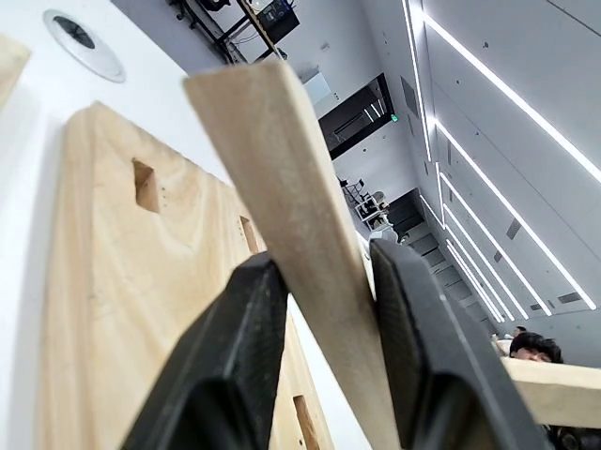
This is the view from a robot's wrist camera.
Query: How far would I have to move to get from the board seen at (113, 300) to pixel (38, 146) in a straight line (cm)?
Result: Roughly 10.2 centimeters
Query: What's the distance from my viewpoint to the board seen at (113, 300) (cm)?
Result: Roughly 11.4 centimeters
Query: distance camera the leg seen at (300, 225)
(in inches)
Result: Roughly 2.9 inches
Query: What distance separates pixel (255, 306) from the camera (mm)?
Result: Roughly 66 millimeters
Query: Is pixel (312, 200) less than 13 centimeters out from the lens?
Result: Yes
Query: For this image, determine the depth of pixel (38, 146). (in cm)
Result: Roughly 14.7 centimeters
